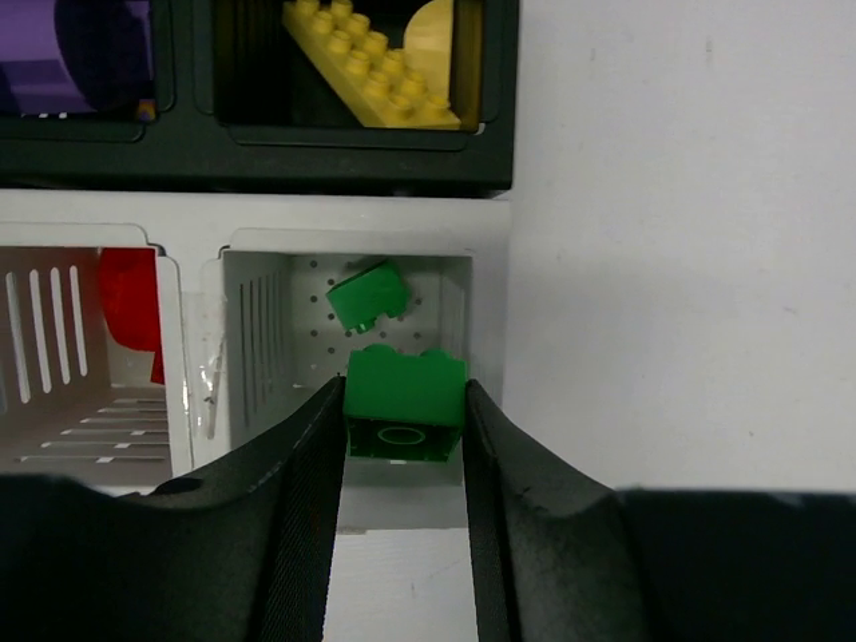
Looking through the camera, how would the green lego brick at column 372, row 293 have to move, left/right, up/down and forward/back, to end up at the yellow brick at column 384, row 92? Give it in cm.
right by 0.8 cm / up by 7.1 cm / back by 4.0 cm

Would the robot find the green lego brick at column 372, row 293 too wide for its fingers, which open to 5 cm? Write 1 for yes and 0 for no.
0

